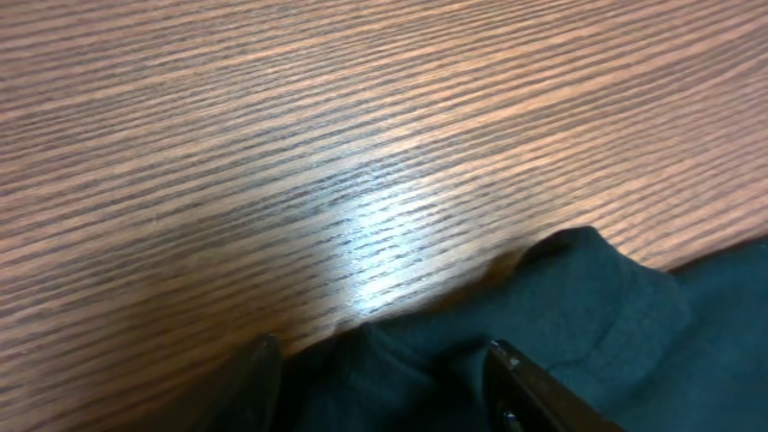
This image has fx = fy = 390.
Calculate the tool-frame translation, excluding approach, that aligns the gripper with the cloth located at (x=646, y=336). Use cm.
It's 8.9 centimeters right and 2.1 centimeters down.
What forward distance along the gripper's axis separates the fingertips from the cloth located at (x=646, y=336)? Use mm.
I'd say 29 millimeters.
